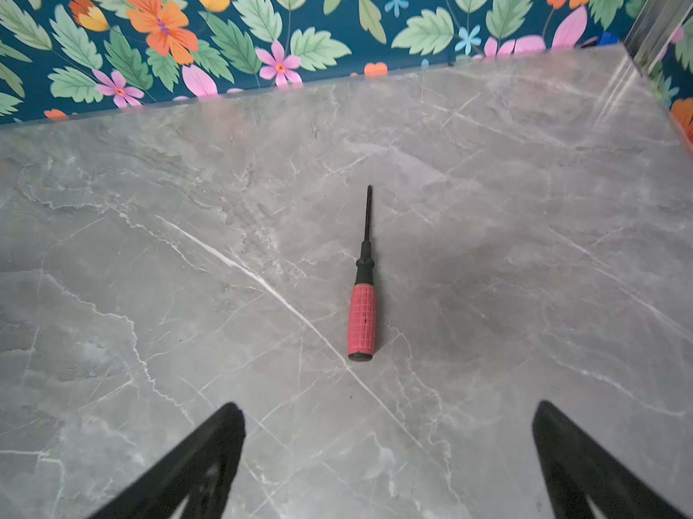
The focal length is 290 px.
1. distance from camera to the screwdriver at (362,292) in centimeters? Tell me briefly.
I'd say 23.5 cm.
2. distance from camera to pixel (252,463) in centimeters? Tell me briefly.
I'd say 22.3 cm.
3. distance from camera to the corner post at (652,27) in centimeters? Tell me briefly.
I'd say 27.3 cm.
4. distance from camera to pixel (344,360) in centimeters? Tell me briefly.
I'd say 23.5 cm.
5. distance from camera to pixel (53,347) in centimeters? Tell me briefly.
I'd say 30.8 cm.
6. distance from camera to pixel (174,343) in centimeters? Tell me briefly.
I'd say 27.9 cm.
7. How much is the distance from the corner post at (652,27) to the screwdriver at (362,292) in centimeters? Tell me briefly.
That's roughly 41.7 cm.
8. what is distance of pixel (510,373) to the camera
Answer in centimeters. Tell me briefly.
Approximately 20.1 cm.
